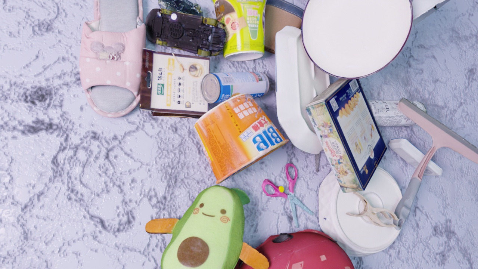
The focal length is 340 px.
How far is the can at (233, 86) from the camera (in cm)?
64.6
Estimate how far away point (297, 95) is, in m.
0.653
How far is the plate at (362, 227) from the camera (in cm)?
72.3
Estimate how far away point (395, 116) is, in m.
0.739
